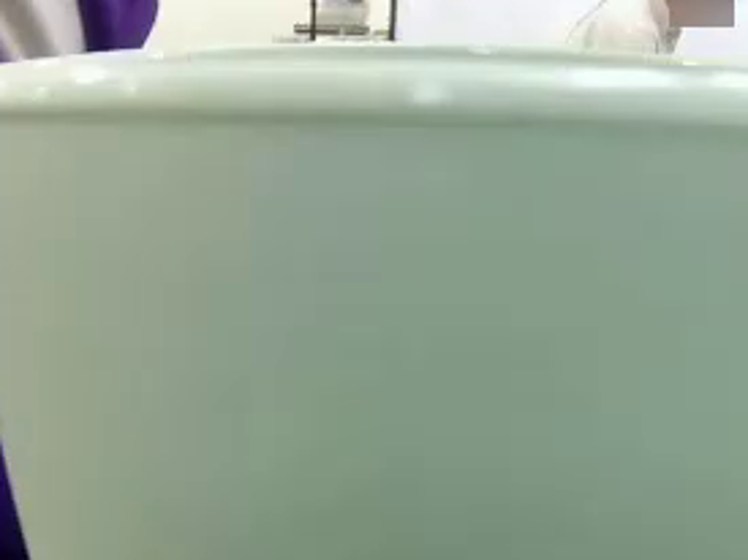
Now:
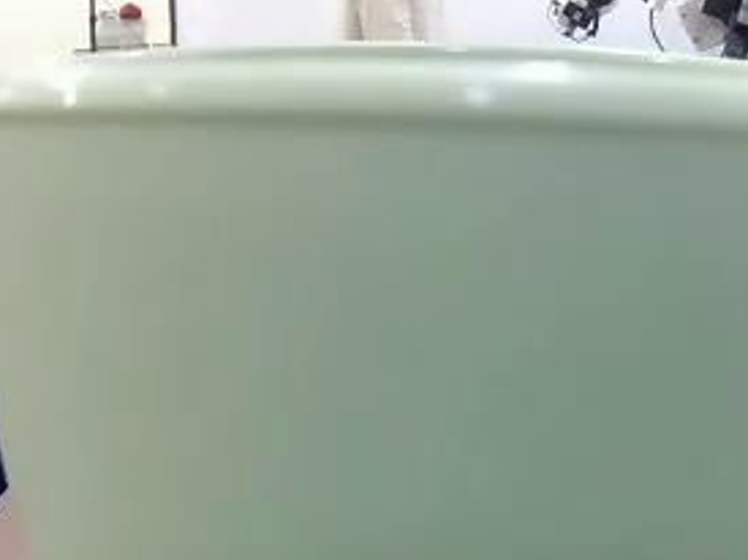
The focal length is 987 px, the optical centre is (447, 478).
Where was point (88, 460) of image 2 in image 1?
on the gripper
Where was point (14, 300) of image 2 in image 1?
on the gripper
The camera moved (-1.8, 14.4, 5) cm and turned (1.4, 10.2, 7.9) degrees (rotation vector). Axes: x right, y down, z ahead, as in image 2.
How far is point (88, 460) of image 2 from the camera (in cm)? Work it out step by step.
In image 1: it moves with the camera, so can't triangulate
Depth by eye ≈ 6.3 cm
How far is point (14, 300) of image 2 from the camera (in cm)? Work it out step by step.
In image 1: it moves with the camera, so can't triangulate
Depth by eye ≈ 6.0 cm
